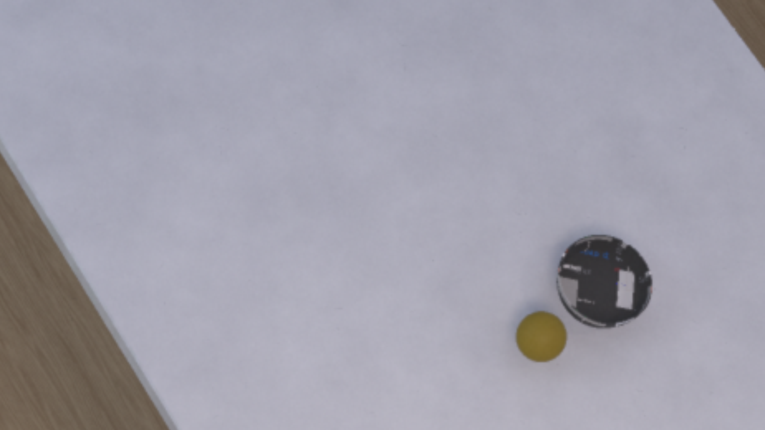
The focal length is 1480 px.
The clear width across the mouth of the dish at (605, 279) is 76mm.
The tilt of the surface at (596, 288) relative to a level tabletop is 0 degrees.
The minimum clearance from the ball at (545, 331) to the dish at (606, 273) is 16mm.
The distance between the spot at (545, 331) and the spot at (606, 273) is 101mm.
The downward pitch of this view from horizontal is 62 degrees.
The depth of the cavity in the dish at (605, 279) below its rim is 18mm.
